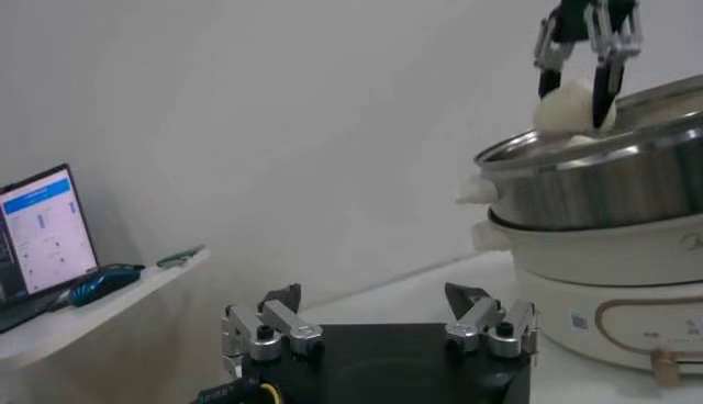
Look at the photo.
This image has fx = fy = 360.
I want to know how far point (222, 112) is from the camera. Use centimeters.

76.2 cm.

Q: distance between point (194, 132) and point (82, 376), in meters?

0.728 m.

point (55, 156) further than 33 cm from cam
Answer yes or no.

Yes.

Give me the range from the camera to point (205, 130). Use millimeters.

774 mm.

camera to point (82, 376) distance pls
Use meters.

0.944 m.

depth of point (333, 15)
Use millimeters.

696 mm.

